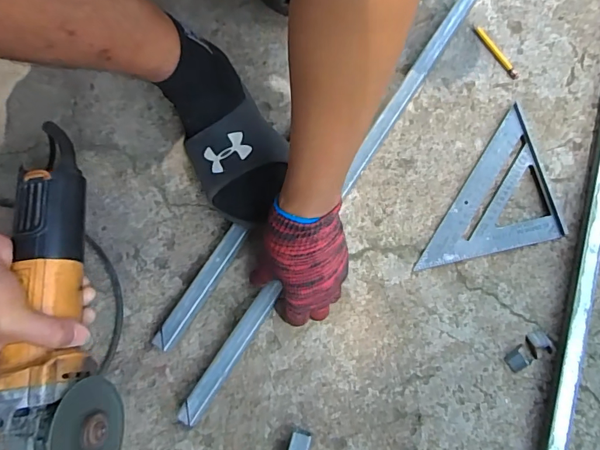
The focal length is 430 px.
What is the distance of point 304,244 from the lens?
0.42 meters

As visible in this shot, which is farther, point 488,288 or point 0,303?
point 488,288

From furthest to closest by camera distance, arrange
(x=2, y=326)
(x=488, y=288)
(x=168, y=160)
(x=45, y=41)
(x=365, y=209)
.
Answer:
(x=168, y=160) → (x=365, y=209) → (x=488, y=288) → (x=2, y=326) → (x=45, y=41)

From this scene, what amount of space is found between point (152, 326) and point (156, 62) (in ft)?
0.96

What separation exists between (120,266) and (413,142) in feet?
1.29

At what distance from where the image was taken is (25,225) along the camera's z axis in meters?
0.42

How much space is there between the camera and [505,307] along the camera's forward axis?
1.540 feet

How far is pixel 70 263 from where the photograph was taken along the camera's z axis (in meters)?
0.42

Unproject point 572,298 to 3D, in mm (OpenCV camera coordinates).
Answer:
(303, 82, 450)

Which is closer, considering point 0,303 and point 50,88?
point 0,303

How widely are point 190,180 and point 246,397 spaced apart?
274mm

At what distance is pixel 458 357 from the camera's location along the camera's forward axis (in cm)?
46.5

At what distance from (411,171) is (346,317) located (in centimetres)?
19.6

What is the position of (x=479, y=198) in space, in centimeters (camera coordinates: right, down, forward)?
(21.9, -3.2, 50.4)

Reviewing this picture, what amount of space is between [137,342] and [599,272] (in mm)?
530

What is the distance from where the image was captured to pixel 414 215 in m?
0.52

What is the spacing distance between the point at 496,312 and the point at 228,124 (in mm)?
368

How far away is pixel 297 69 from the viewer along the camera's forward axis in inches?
12.82

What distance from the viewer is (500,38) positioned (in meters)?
0.56

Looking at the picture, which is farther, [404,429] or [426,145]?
[426,145]

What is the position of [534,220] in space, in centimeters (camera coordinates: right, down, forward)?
(27.8, -0.5, 48.4)

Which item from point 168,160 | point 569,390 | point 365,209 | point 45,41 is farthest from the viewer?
point 168,160

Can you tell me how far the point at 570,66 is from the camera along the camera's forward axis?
534mm
